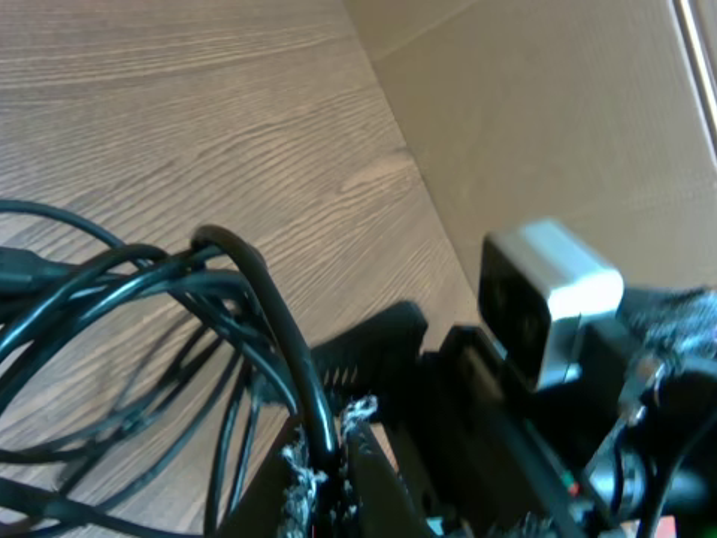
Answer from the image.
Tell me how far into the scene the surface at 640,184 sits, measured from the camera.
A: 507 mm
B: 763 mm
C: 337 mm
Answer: B
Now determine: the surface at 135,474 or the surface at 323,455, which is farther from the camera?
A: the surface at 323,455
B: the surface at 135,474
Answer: B
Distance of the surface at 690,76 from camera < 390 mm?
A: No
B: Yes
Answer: A
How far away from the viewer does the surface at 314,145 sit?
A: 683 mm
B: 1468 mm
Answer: A
